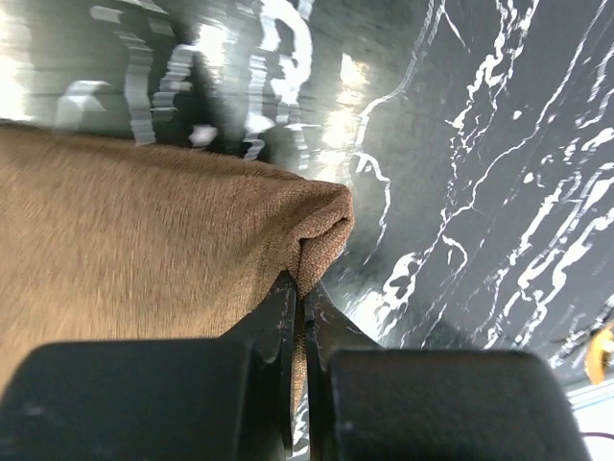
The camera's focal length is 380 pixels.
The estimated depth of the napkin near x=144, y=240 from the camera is 0.13m.
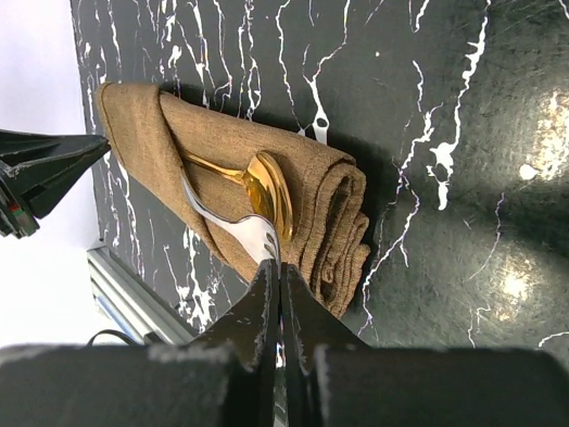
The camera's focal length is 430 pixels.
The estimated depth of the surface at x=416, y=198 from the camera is 0.18m.
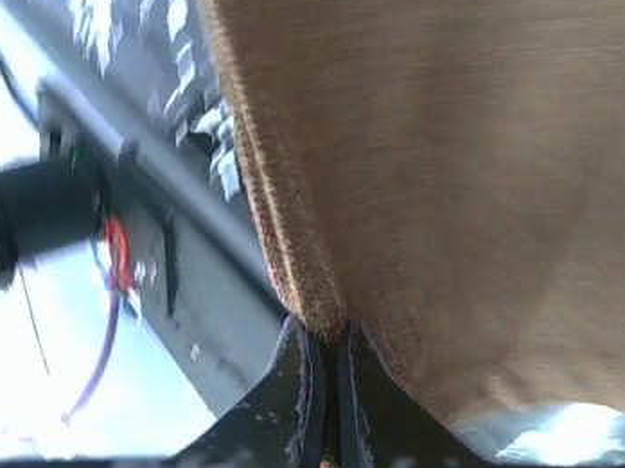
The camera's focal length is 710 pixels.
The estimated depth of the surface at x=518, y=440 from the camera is 0.19m.
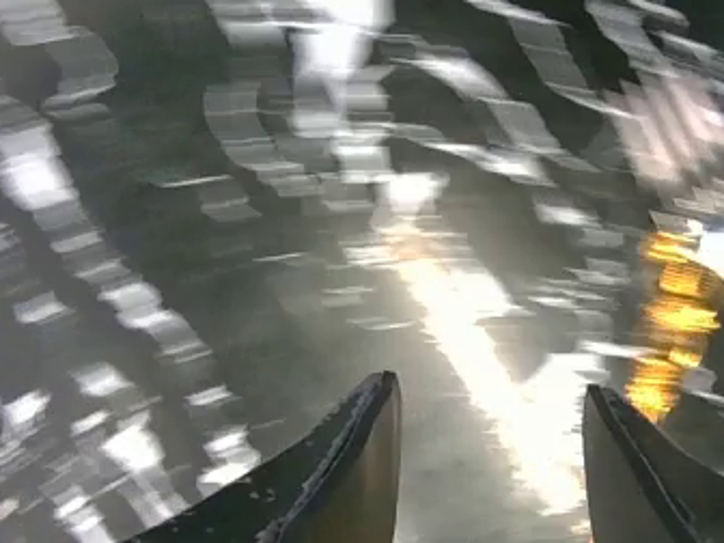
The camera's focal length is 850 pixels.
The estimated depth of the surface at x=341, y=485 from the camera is 0.10m.
